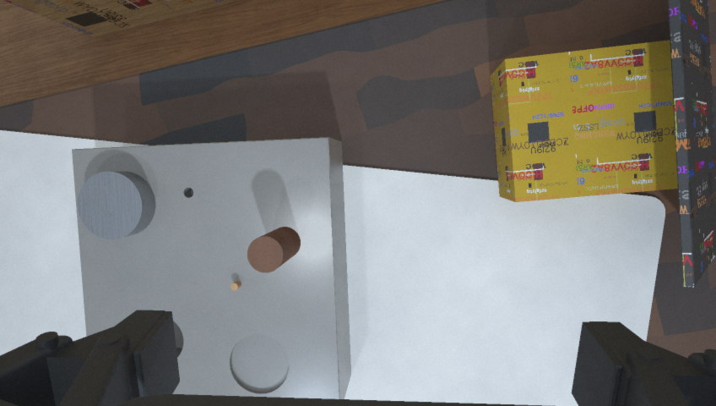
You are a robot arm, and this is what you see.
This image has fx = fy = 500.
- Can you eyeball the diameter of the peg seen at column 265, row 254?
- 18 mm
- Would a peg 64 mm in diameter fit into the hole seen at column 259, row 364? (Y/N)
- N
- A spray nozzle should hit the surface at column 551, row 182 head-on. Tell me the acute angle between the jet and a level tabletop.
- 90 degrees
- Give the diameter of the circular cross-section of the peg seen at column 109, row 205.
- 39 mm
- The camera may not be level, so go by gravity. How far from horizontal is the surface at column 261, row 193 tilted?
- 0 degrees
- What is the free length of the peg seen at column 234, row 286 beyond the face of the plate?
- 6 mm
